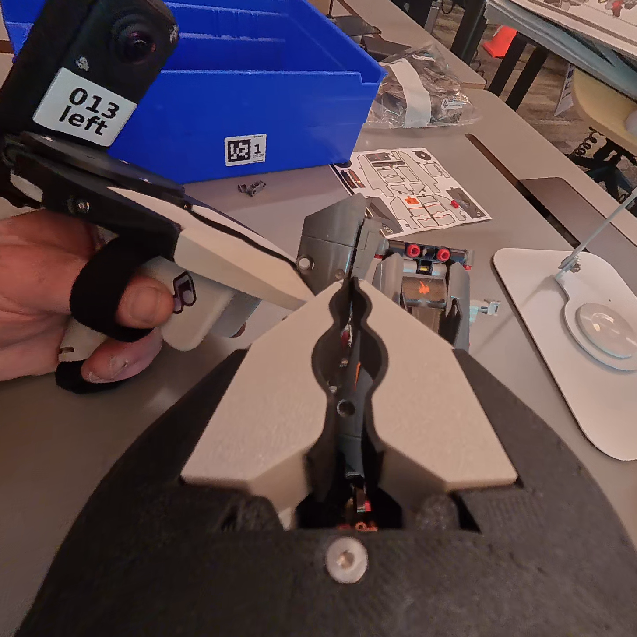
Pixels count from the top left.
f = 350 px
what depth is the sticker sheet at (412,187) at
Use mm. Approx. 416 millimetres.
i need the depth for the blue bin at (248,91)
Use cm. Approx. 29.6 centimetres.
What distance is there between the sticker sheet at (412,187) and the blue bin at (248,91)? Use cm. Approx. 21.1 centimetres.
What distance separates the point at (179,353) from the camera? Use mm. Approx. 252 millimetres.
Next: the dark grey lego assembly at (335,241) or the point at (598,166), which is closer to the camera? The dark grey lego assembly at (335,241).
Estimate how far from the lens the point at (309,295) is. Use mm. Approx. 152 millimetres.
